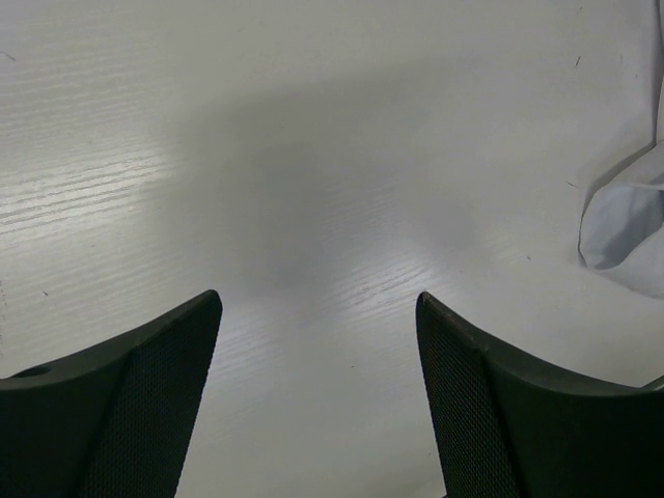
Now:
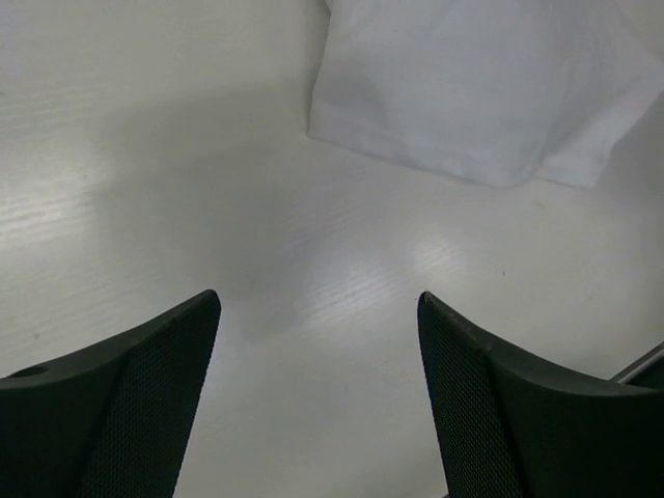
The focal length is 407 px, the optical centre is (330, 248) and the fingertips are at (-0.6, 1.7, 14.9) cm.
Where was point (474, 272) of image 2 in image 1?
[501, 260]
